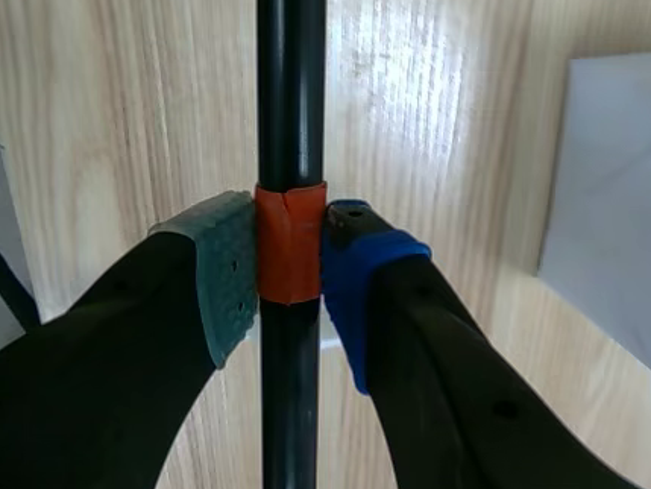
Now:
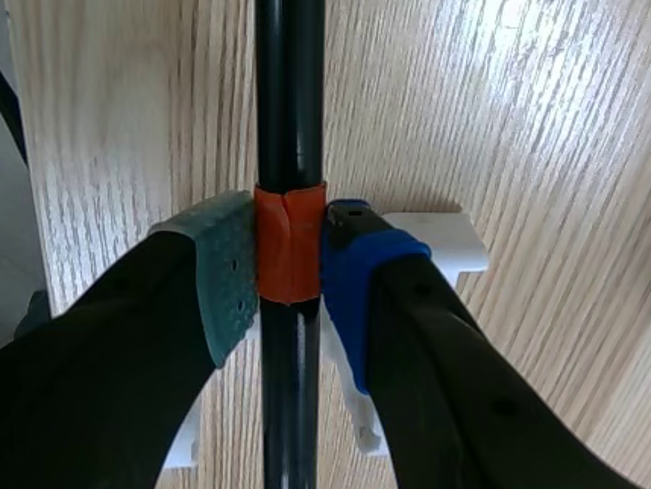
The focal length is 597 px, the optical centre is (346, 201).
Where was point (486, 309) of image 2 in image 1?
hidden
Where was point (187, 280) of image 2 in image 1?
on the gripper
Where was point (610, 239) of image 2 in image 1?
[447, 224]
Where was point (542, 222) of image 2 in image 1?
[395, 221]
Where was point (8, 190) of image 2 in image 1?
out of view
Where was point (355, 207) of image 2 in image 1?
on the gripper
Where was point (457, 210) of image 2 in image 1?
hidden
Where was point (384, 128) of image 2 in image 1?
hidden
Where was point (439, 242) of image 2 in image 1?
hidden
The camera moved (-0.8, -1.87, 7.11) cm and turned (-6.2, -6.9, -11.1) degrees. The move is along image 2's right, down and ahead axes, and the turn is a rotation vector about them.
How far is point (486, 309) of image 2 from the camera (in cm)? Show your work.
In image 1: hidden, so can't triangulate
Depth by eye ≈ 20.0 cm
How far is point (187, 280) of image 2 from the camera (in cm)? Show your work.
In image 1: it moves with the camera, so can't triangulate
Depth by eye ≈ 9.1 cm
